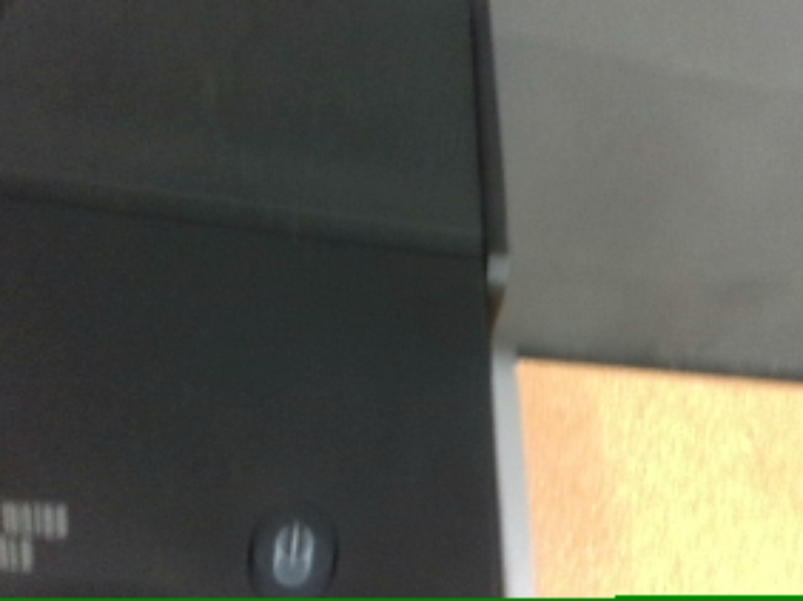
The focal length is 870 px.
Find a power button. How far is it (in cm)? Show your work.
Position in the image: (294, 542)
Endpoints: (252, 551), (334, 551)
Size in the image = 334 - 252 = 82 px
Physical size ~ 1.2 cm
Distance from the camera = focal length * physical size / size in the image = 870 * 1.2 / 82 = 12.7 cm
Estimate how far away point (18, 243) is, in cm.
15.4
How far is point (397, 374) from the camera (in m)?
0.15
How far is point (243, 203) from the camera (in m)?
0.17
